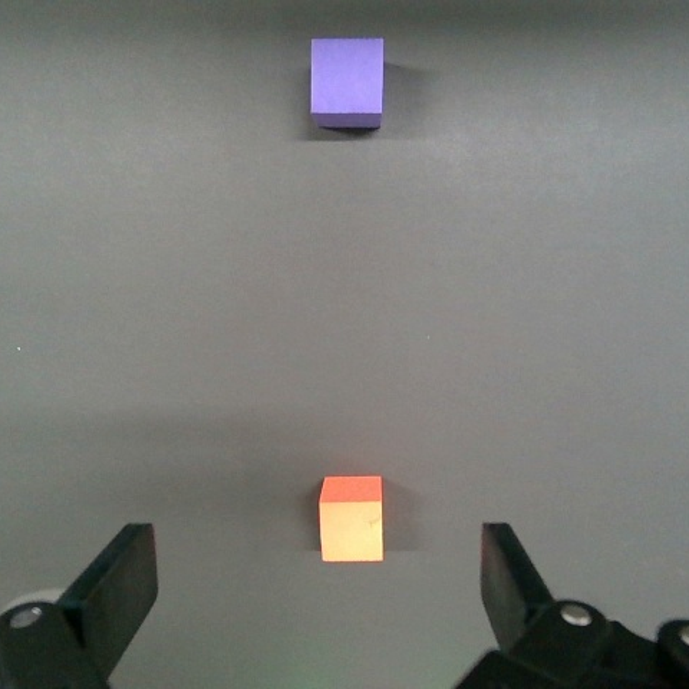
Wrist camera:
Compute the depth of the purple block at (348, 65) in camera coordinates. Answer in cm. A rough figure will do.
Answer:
I'd estimate 46cm.
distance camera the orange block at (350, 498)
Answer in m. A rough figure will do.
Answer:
0.54m or so.
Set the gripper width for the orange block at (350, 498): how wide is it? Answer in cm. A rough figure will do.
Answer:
About 6cm across.
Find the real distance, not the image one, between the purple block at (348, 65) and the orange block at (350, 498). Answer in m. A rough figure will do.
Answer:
It comes to 0.39m.
